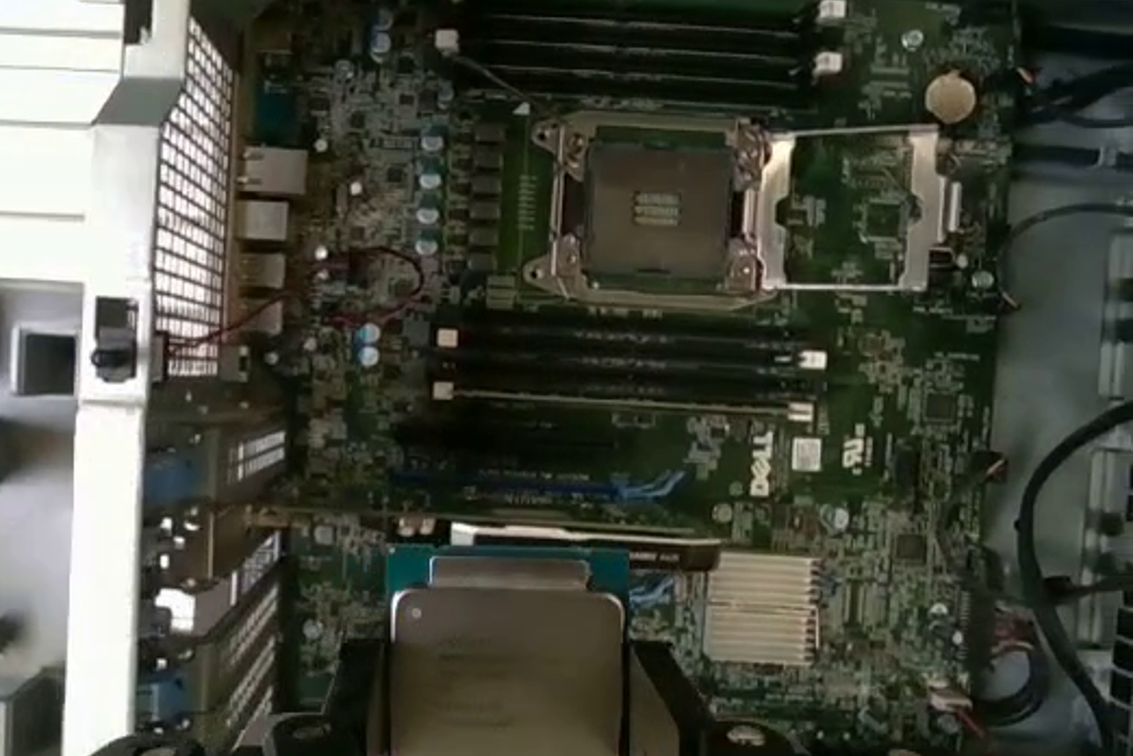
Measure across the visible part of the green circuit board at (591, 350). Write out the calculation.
Physical span ~ 29.1 cm
Edges: (286, 333), (993, 374)
Apparent span = sqrt((993 - 286)**2 + (374 - 333)**2) = 708 px
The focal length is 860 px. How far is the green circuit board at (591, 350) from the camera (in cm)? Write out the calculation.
Depth = focal length * physical span / apparent span = 860 * 29.1 / 708 = 35.3 cm
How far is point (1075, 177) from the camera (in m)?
0.36
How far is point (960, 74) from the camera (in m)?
0.34
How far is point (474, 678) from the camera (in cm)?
15.8
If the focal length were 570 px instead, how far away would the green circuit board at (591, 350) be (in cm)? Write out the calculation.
Depth = focal length * physical span / apparent span = 570 * 29.1 / 708 = 23.4 cm
